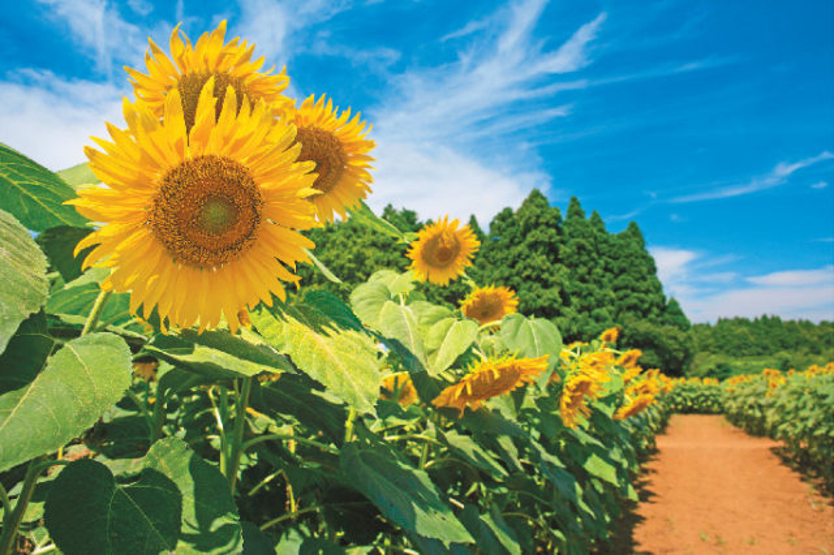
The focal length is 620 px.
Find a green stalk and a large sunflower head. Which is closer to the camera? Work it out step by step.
Green stalk: pixel (239, 433), depth ≈ 76.5 cm
Large sunflower head: pixel (200, 209), depth ≈ 61.0 cm
Depths: 61.0 < 76.5
Closer to the camera: large sunflower head
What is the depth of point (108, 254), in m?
0.558
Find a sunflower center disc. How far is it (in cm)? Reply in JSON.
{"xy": [206, 211], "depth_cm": 61.4}
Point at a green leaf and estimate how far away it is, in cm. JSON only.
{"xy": [219, 353], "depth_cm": 55.6}
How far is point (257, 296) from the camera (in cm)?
61.9
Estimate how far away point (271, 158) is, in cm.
59.8
